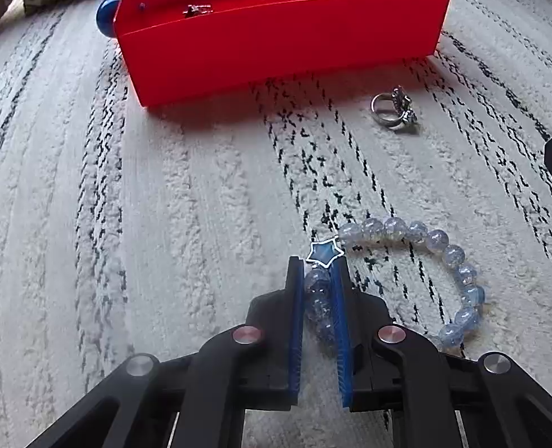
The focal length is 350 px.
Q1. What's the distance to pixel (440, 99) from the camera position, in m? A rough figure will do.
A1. 0.19 m.

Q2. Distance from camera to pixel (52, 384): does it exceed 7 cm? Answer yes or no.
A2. Yes.

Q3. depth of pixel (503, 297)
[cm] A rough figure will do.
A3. 12 cm.

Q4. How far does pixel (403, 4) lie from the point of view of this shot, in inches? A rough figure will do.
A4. 6 in.

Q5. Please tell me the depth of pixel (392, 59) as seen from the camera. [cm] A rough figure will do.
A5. 20 cm.

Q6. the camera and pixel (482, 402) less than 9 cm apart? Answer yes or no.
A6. Yes.

